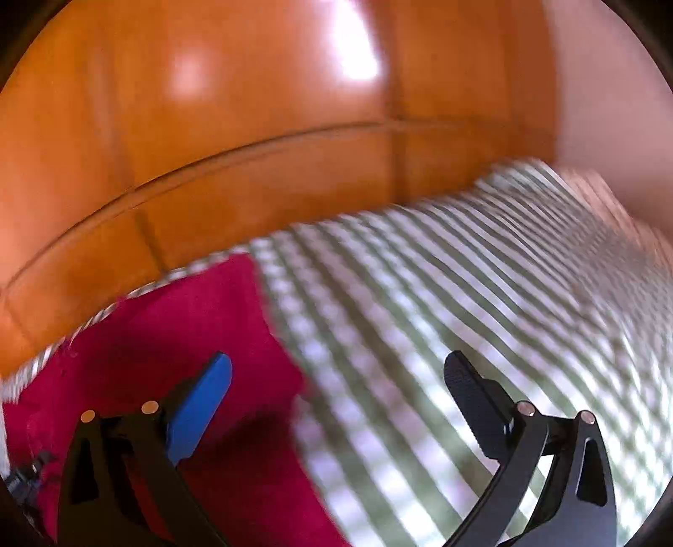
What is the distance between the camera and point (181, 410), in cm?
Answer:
6.6 centimetres.
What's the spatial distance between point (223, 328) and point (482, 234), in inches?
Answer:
13.4 inches.
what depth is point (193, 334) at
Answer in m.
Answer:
0.213 metres.
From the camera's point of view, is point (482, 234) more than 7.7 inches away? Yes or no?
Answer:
Yes.
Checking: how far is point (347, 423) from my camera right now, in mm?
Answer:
153 millimetres.
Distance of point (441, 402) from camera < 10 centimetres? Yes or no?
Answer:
No.
